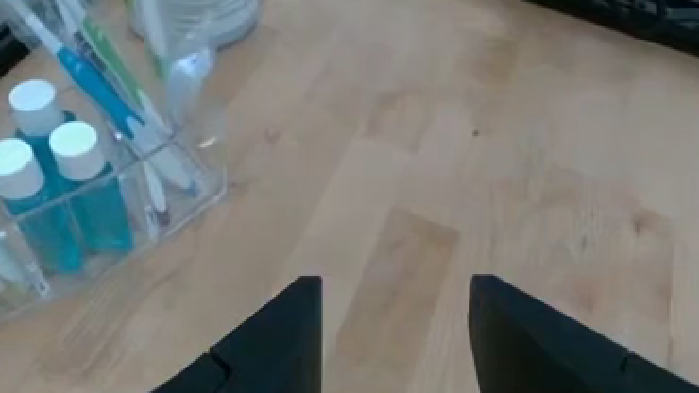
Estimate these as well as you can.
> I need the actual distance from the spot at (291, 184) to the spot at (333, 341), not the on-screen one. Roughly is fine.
around 4 in
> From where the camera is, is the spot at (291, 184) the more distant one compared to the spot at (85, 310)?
yes
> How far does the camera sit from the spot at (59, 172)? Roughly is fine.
around 12 in
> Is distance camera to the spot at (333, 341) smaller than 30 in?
yes
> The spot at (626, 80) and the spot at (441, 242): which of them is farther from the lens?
the spot at (626, 80)
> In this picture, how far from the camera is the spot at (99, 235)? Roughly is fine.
around 13 in
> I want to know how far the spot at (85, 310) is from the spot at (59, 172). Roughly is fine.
around 3 in
